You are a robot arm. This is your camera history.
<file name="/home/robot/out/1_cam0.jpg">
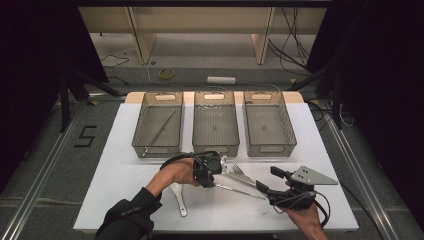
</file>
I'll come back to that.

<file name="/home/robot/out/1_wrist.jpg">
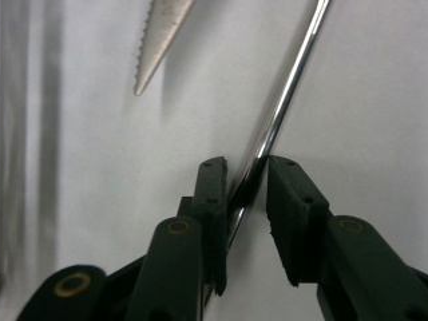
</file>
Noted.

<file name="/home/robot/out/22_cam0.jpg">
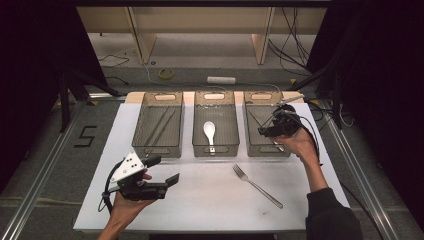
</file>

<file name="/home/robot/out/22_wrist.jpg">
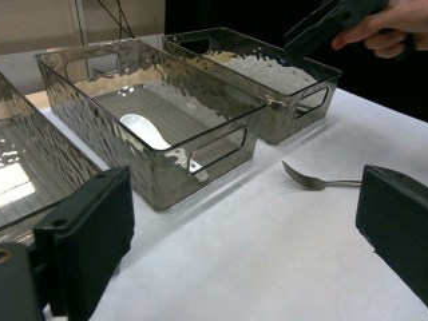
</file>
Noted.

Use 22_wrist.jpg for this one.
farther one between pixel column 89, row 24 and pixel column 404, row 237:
pixel column 89, row 24
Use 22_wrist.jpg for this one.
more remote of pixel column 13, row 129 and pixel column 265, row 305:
pixel column 13, row 129
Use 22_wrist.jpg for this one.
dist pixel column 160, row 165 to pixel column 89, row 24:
128.5 cm
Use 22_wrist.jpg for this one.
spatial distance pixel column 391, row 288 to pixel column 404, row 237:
21.5 cm
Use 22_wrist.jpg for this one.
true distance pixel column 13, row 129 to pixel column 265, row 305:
35.6 cm
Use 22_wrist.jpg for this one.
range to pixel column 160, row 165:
24.7 cm
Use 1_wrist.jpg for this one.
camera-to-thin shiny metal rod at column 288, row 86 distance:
10.7 cm
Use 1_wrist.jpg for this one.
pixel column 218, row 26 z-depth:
10.7 cm
